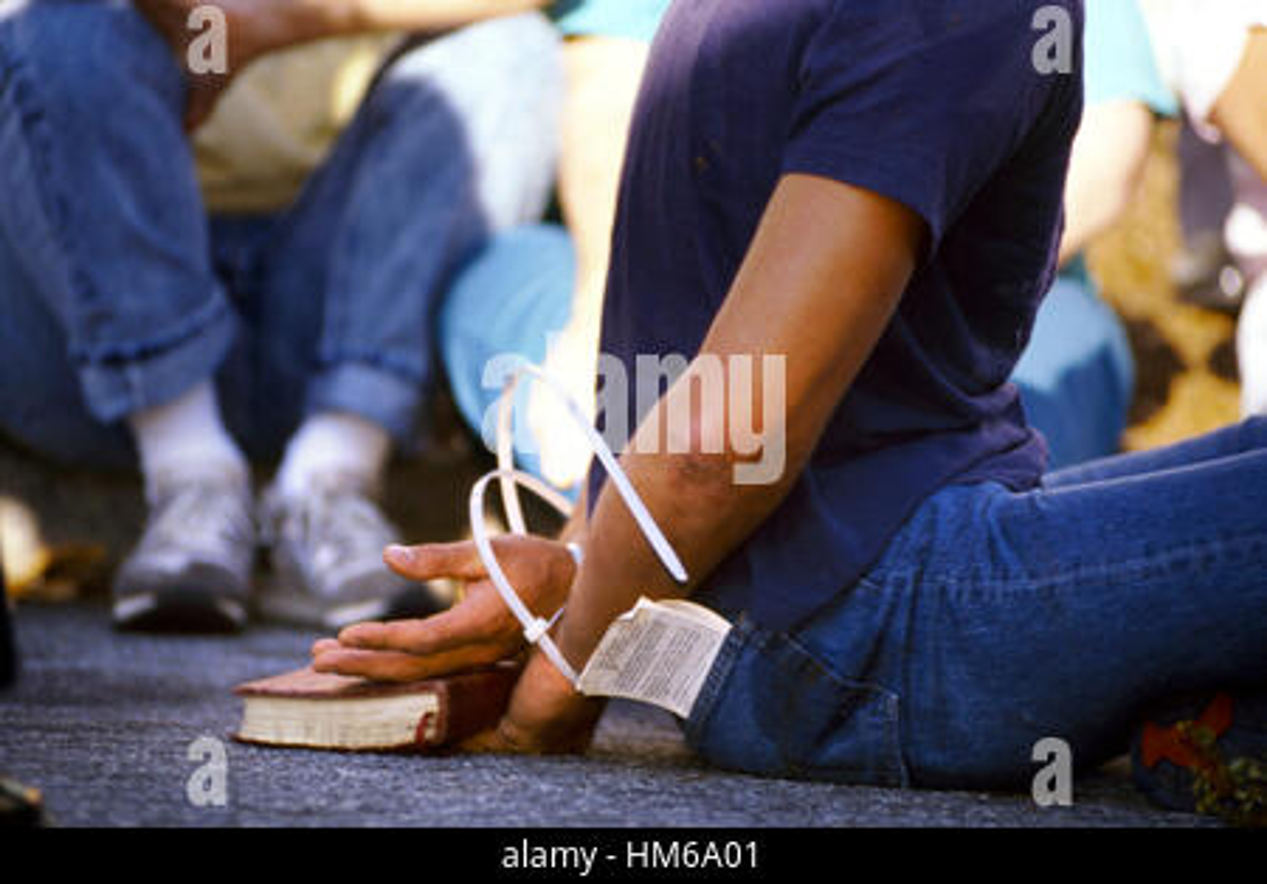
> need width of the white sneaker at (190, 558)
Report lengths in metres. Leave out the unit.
0.112
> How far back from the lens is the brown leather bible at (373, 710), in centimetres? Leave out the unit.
141.8
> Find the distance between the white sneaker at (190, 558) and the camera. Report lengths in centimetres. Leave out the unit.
213.1
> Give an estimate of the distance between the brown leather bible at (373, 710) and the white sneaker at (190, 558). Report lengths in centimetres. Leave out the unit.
75.9
